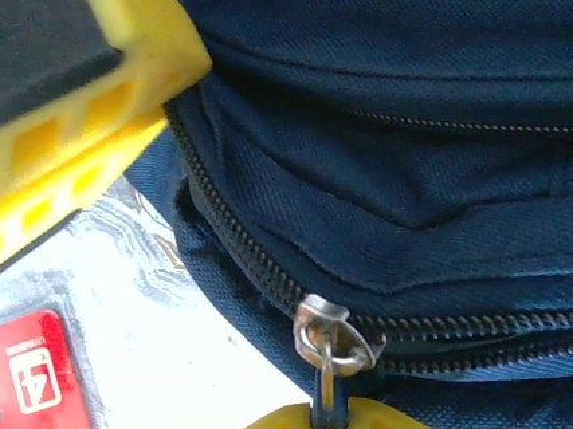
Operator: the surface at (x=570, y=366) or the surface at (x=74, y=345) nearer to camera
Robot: the surface at (x=570, y=366)
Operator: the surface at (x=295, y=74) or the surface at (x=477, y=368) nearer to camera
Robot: the surface at (x=477, y=368)
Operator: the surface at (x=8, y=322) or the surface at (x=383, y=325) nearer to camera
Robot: the surface at (x=383, y=325)
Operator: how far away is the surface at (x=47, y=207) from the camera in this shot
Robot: 9.3 centimetres
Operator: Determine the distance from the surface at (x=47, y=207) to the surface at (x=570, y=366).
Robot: 10.3 centimetres
